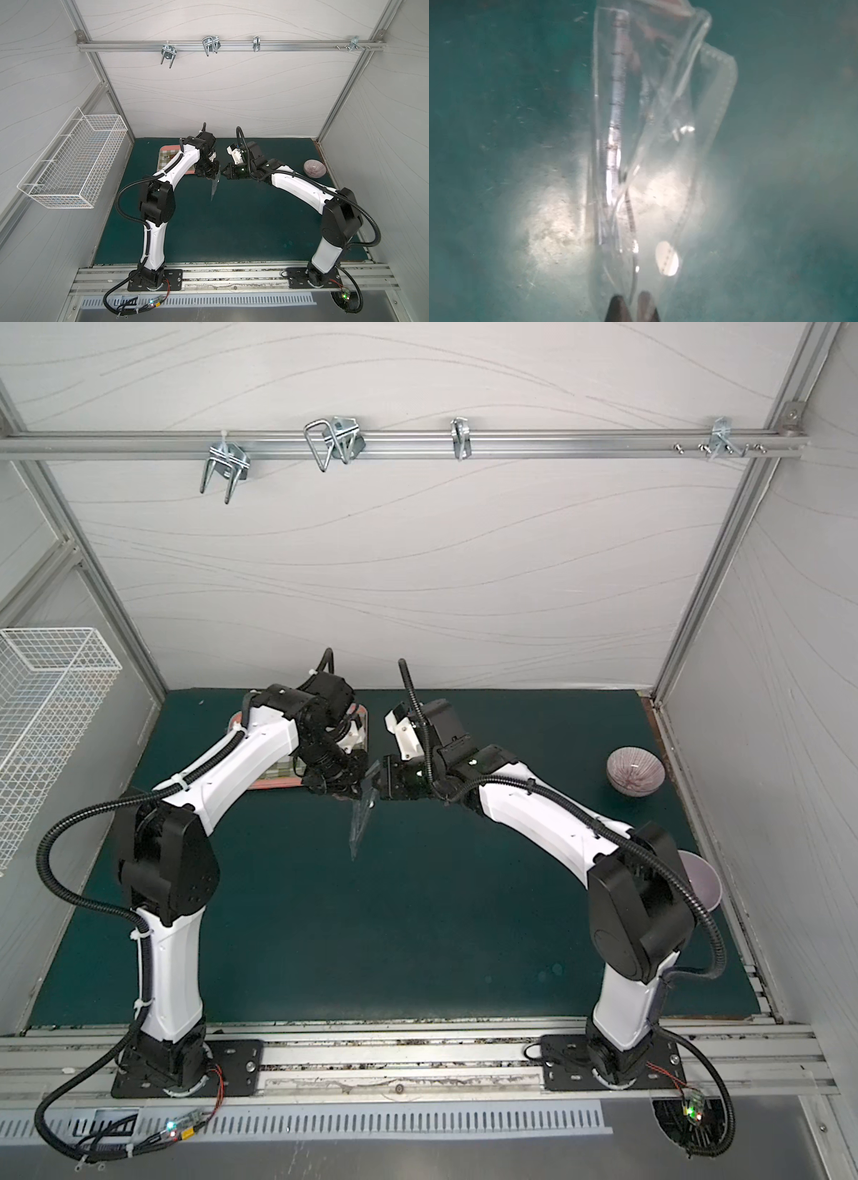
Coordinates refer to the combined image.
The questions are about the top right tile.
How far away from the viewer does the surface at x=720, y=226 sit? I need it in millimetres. Maybe 256 millimetres.
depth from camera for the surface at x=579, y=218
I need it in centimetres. Depth: 21.0 centimetres.
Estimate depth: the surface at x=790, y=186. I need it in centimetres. 26.6 centimetres or so.
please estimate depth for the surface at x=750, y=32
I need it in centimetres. Around 20.3 centimetres.
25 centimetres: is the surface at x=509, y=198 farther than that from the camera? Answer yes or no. No.
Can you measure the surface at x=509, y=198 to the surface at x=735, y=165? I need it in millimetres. roughly 169 millimetres
